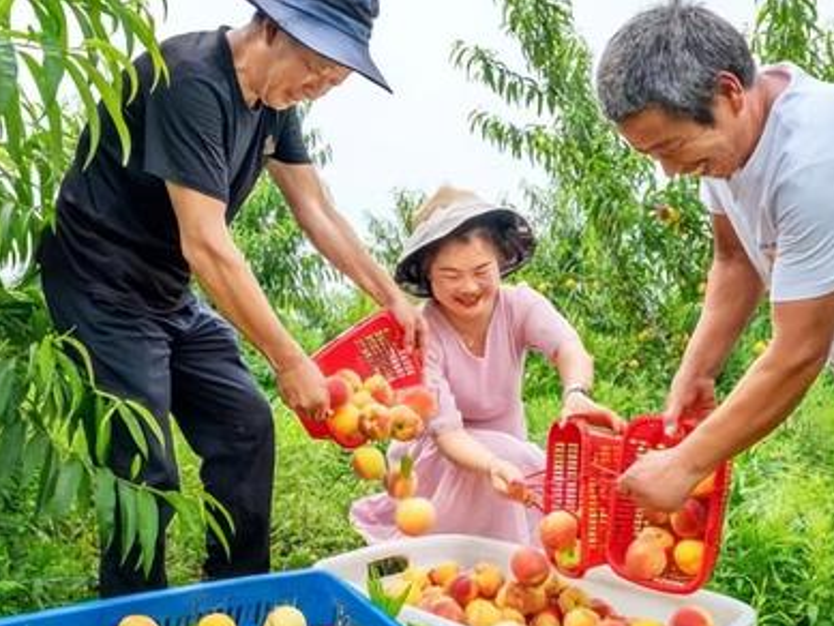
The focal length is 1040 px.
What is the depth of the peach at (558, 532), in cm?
208.4
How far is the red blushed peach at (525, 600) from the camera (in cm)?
206.6
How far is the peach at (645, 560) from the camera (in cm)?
200.0
